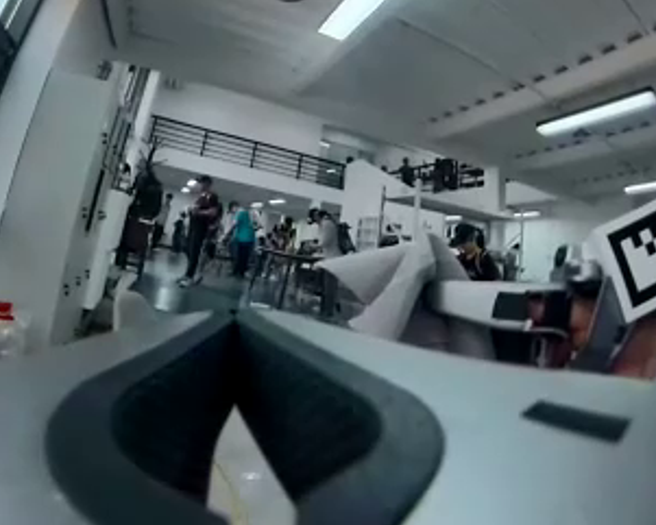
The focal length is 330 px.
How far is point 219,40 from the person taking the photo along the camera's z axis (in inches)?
95.51

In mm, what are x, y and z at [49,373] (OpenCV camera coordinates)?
(-60, 30, 60)

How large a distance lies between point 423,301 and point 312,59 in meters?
3.046

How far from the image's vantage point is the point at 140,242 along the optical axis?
3.057 m

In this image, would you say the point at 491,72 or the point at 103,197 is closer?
the point at 103,197

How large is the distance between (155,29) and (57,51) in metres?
1.409

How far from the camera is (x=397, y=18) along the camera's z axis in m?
2.064

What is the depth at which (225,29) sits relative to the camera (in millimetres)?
2249

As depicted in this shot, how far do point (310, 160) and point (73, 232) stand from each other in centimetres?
309.0

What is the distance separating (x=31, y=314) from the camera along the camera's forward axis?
134.8 cm

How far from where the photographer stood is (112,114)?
1.529m

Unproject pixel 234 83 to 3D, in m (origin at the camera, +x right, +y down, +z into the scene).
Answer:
(-0.869, -1.726, 2.794)

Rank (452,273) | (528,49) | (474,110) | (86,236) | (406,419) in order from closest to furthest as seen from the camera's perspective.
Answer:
(406,419) < (452,273) < (86,236) < (528,49) < (474,110)

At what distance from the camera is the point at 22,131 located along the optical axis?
1.171 metres

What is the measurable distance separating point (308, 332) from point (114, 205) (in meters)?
2.725

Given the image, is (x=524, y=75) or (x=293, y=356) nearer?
(x=293, y=356)

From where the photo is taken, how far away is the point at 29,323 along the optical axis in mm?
1318

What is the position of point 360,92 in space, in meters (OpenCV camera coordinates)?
(0.435, -1.819, 3.358)

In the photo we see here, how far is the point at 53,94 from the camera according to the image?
1215mm

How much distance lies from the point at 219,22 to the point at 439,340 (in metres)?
2.921

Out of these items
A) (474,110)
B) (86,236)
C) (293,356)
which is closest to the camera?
(293,356)

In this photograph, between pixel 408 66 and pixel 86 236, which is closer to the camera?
pixel 86 236

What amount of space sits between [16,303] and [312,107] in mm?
3150
